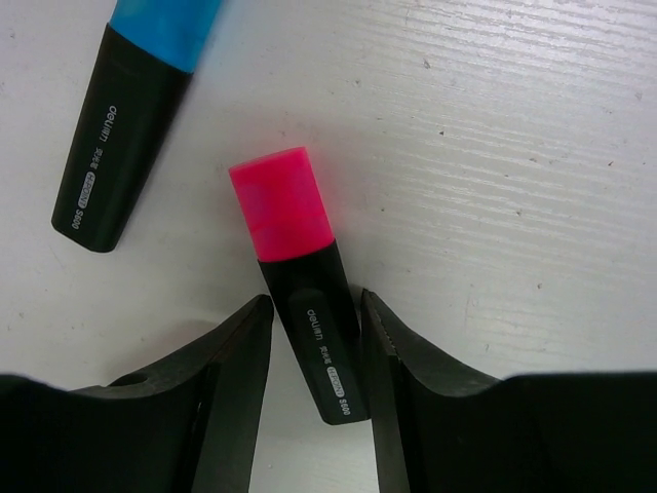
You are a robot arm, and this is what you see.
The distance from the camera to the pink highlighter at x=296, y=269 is 131 millimeters.
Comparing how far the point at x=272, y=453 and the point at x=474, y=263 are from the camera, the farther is the point at x=272, y=453.
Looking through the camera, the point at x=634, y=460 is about 29 millimeters away.
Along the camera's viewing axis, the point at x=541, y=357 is 149 millimeters out.
